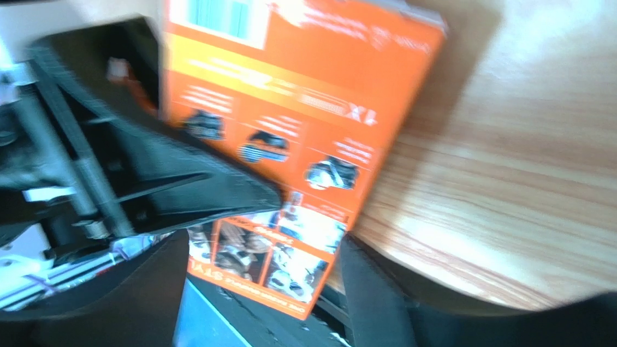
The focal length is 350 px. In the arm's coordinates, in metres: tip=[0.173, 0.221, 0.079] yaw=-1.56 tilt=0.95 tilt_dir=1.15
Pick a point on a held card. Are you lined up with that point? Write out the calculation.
Held card: at (303, 98)
Going straight down, the gripper lands at: (313, 210)
Gap right in the image ~ -0.003 m
Gap up in the image ~ 0.053 m
Image right, in the arm's axes = (cos(yaw), sin(yaw)) = (cos(-1.56), sin(-1.56)) = (0.011, -1.000)
Image up, in the arm's axes = (-sin(yaw), cos(yaw)) = (1.000, 0.011)
Move = gap right * image right + gap up * image up = -0.003 * (0.011, -1.000) + 0.053 * (1.000, 0.011) = (0.053, 0.004) m
Target = tip + move = (0.173, 0.221) + (0.053, 0.004) = (0.226, 0.225) m
Distance to move = sqrt(0.053**2 + 0.004**2) = 0.053 m
Lined up (within 0.02 m)? 0.053 >= 0.02, so no
